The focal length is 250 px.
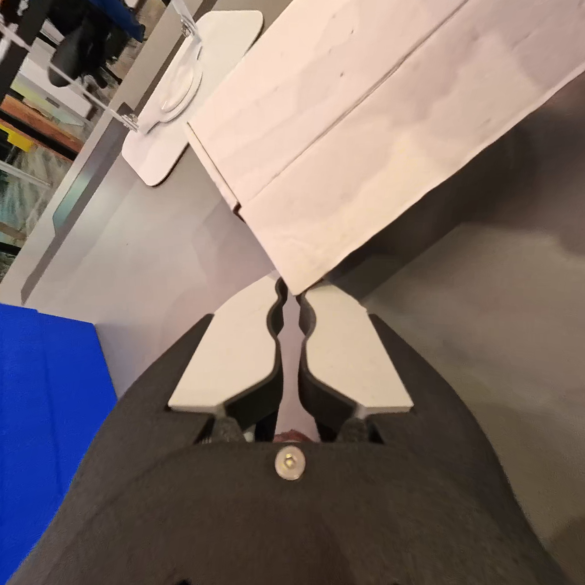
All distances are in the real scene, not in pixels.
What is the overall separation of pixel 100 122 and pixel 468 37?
2.013 ft

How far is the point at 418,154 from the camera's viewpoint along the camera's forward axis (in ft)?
0.311

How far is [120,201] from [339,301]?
14.47 inches

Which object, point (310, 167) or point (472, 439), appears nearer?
point (472, 439)

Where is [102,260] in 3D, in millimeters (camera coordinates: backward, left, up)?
(-319, 247, 41)

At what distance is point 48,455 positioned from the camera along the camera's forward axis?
16.0 centimetres

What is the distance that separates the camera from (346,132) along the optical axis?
0.346ft

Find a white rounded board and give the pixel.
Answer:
[199,97]

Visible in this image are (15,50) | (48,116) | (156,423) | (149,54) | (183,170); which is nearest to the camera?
(156,423)

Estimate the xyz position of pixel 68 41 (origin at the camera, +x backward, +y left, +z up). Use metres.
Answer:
(-1.546, 1.410, 1.581)

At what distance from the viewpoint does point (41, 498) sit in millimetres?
141

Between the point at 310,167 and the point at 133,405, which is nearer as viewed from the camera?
the point at 133,405

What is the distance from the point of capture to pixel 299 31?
134 mm

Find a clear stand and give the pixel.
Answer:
(186, 79)

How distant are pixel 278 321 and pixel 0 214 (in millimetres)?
6267

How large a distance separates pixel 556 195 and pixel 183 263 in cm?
25.3

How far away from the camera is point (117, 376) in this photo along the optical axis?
0.791 feet

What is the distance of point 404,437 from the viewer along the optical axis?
0.186ft

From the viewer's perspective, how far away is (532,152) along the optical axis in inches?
4.61
